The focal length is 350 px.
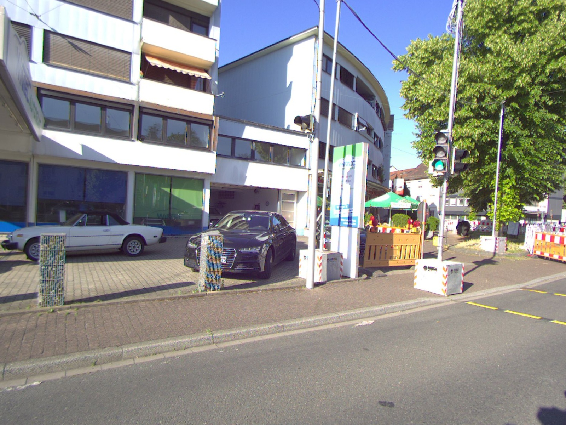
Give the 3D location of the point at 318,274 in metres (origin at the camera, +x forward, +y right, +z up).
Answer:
(7.55, 0.77, -1.29)

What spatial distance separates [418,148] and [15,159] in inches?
687

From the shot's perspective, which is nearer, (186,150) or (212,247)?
(212,247)

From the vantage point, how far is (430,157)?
294 inches

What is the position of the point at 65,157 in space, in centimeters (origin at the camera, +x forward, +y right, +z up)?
(1445, -914, 223)

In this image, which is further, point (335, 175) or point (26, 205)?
point (26, 205)

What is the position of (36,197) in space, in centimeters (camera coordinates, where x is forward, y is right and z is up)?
(1407, -1010, 57)

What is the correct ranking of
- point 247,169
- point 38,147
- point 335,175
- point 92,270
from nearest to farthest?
point 92,270
point 335,175
point 38,147
point 247,169

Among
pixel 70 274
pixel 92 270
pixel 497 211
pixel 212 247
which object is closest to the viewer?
pixel 212 247

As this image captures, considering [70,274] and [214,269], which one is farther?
[70,274]

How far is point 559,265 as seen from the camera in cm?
1208

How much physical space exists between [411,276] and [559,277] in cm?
517

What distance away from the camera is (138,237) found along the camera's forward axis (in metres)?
10.2

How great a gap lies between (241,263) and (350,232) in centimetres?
272

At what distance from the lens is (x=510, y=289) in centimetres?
790

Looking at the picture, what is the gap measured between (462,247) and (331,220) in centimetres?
913

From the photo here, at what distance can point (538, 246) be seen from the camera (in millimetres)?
17374

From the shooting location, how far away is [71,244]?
9.18 metres

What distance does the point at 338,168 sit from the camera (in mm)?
8556

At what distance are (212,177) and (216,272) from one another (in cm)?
1103

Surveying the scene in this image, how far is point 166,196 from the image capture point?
16878mm

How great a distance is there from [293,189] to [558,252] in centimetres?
1325

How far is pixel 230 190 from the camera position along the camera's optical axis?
2612 centimetres
